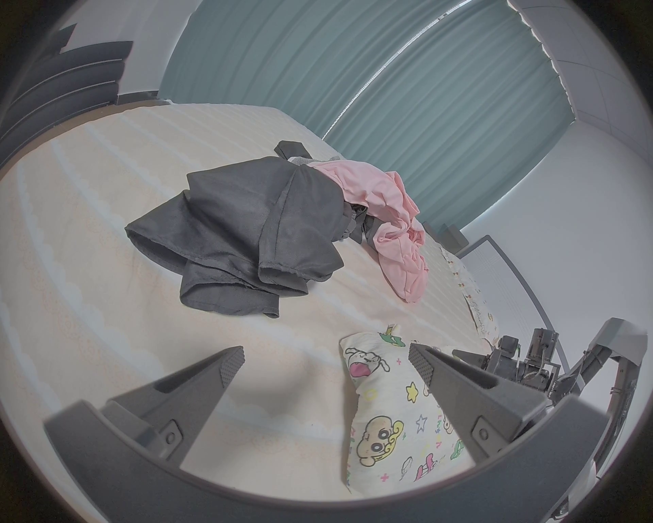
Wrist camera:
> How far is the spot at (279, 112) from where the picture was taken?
0.836 meters.
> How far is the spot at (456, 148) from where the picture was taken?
1.107 meters.
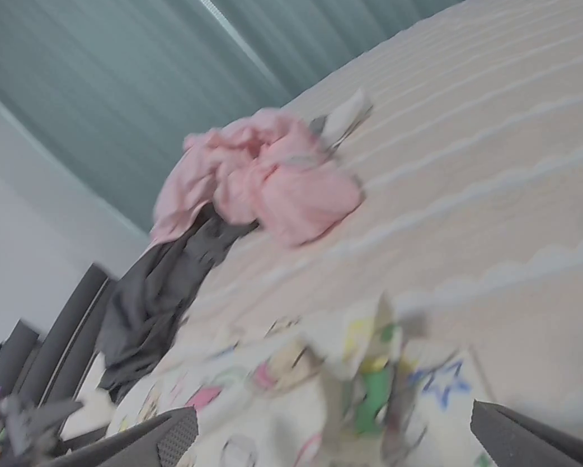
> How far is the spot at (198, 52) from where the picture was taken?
1.368 meters.
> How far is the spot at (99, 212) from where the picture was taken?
2.175 meters.
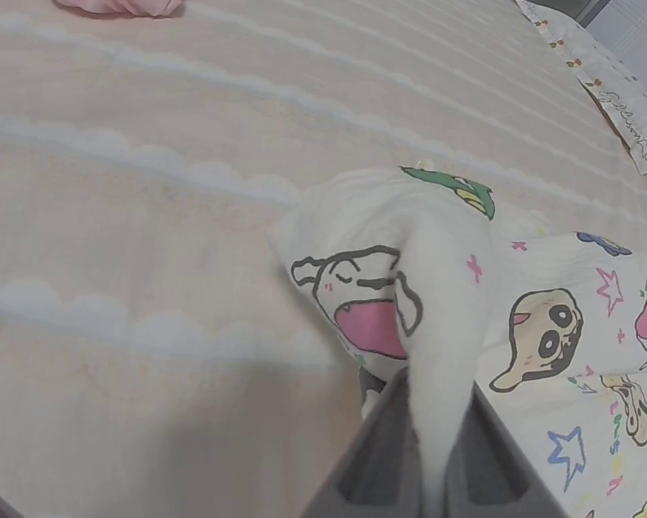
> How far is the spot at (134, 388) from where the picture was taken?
0.119 meters.
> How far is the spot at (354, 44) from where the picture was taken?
0.280 meters.
